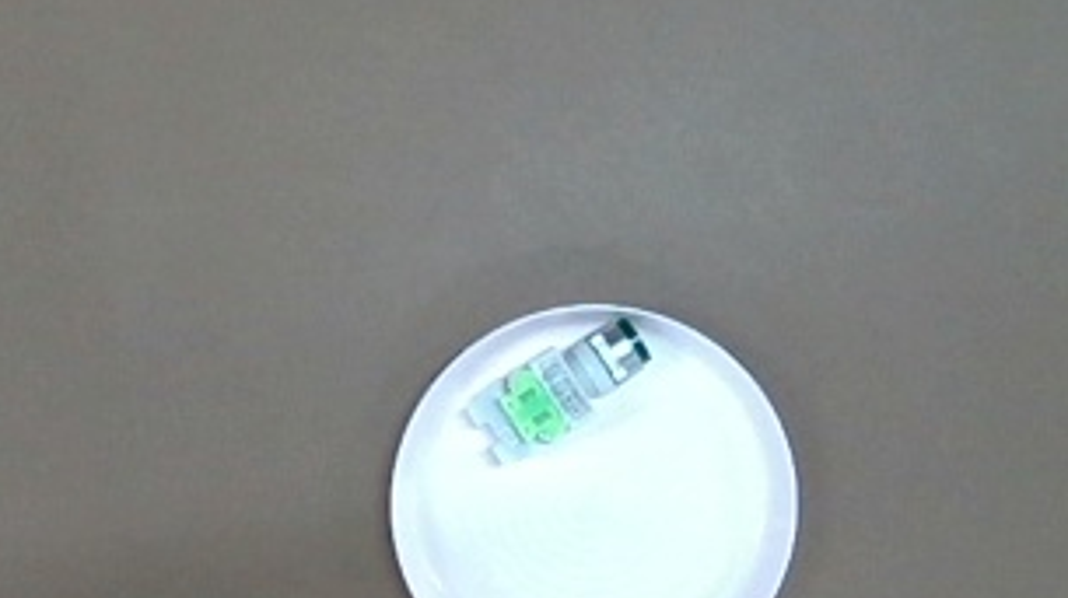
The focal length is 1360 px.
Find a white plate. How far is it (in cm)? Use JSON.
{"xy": [590, 571], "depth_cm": 63.6}
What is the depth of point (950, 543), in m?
0.626
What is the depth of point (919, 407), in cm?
62.3
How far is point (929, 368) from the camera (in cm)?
62.2
